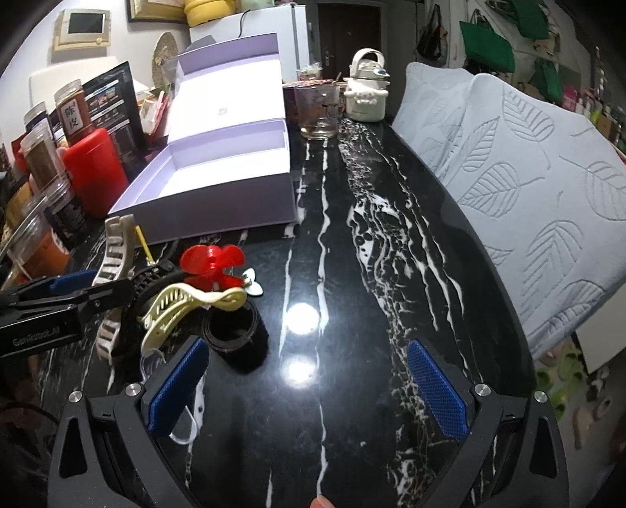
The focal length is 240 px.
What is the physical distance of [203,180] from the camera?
0.337 m

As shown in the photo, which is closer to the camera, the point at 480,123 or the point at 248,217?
the point at 248,217

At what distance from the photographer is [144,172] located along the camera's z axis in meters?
0.280

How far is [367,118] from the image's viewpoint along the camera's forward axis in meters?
0.489

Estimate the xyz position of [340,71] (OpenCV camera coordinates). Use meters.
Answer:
(0.490, -2.958, 2.731)

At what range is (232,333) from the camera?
168mm

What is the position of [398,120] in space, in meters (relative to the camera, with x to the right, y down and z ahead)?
(0.346, -0.558, 0.751)

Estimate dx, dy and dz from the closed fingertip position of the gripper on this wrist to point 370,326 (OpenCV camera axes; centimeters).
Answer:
(4.5, 0.7, 4.0)

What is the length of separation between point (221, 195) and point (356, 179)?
0.597 ft

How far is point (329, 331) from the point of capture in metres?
0.169

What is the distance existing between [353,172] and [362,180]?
27 millimetres

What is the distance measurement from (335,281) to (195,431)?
6.27 inches

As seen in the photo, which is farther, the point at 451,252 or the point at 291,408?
the point at 451,252

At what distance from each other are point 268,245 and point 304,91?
1.126 feet

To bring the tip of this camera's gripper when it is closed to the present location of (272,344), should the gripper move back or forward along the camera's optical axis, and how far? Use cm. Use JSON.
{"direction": "forward", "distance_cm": 3.6}

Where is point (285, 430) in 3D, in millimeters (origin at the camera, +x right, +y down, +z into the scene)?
(-14, 101, 124)

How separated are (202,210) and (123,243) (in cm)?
9.3

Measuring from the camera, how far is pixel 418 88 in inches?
24.56

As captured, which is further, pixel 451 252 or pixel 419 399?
pixel 451 252

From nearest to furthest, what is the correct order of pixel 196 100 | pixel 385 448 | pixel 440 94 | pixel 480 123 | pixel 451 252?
1. pixel 385 448
2. pixel 451 252
3. pixel 480 123
4. pixel 196 100
5. pixel 440 94

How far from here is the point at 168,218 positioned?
8.93 inches

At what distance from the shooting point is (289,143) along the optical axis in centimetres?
41.7

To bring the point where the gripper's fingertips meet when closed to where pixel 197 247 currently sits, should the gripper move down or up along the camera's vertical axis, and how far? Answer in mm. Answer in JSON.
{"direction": "up", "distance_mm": 51}

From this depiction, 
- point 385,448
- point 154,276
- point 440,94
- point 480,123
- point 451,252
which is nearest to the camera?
point 385,448

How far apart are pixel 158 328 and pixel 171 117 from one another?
17.37 inches

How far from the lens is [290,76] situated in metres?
0.795

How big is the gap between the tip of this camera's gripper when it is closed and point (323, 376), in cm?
4.1
